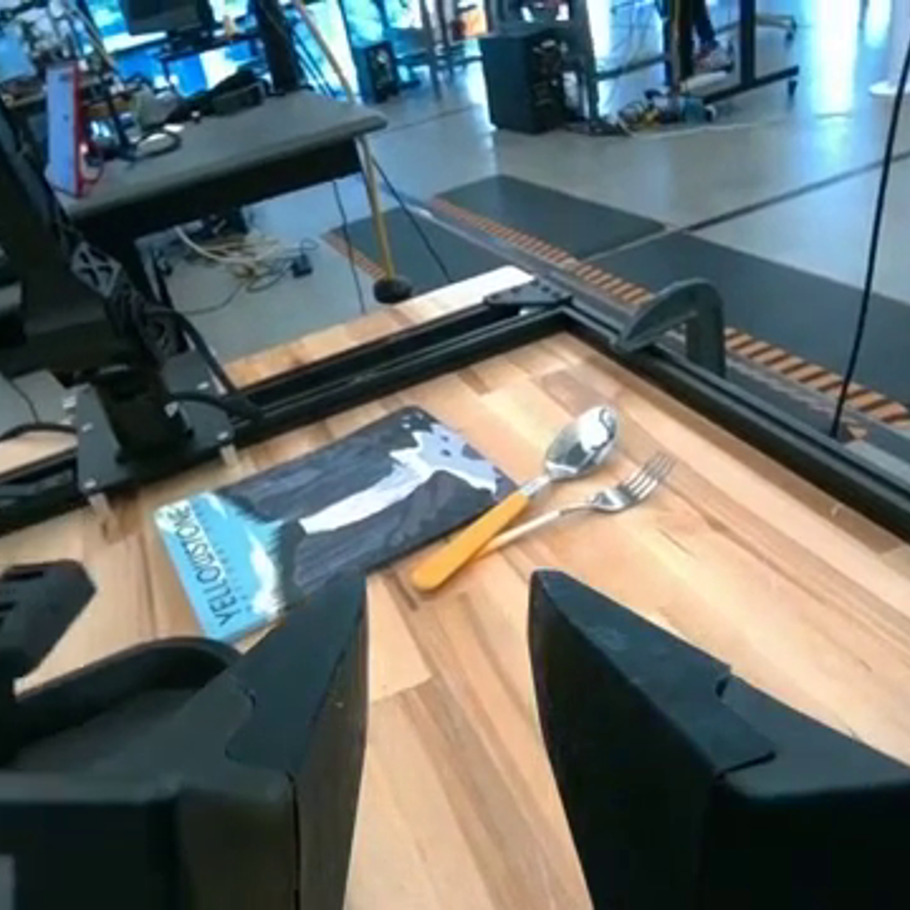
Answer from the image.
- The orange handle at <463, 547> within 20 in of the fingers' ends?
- Yes.
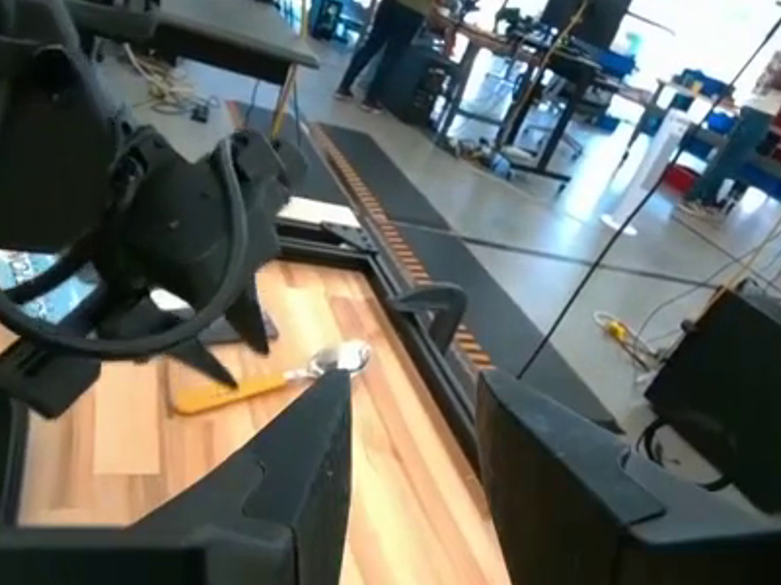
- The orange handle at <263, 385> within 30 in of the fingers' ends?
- Yes.
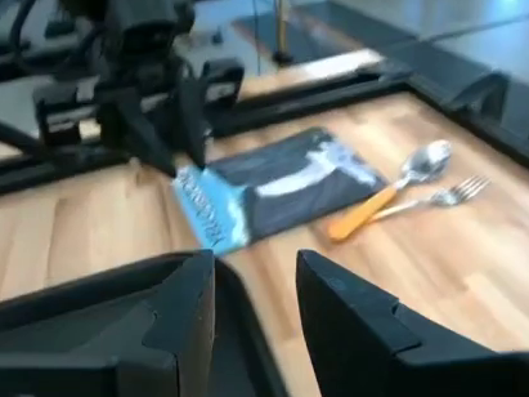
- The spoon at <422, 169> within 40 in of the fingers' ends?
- Yes.
